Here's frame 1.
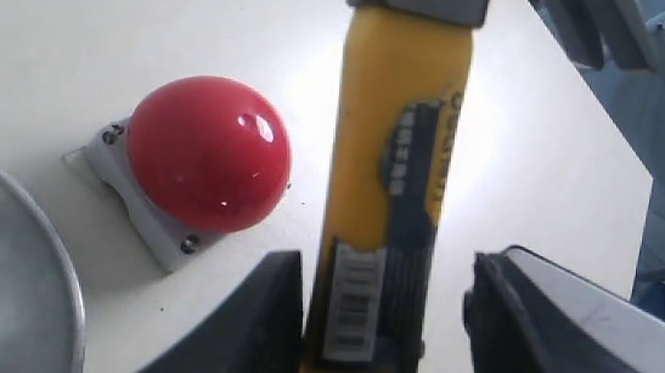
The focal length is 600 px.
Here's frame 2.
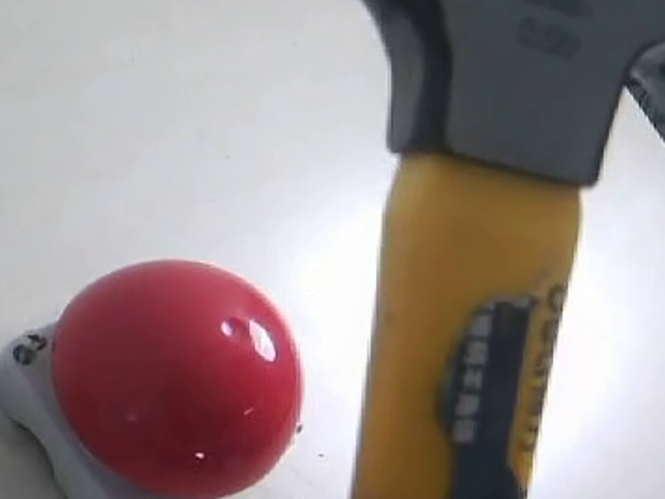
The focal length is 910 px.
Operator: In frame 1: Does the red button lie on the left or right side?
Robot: Left
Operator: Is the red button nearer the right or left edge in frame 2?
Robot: Left
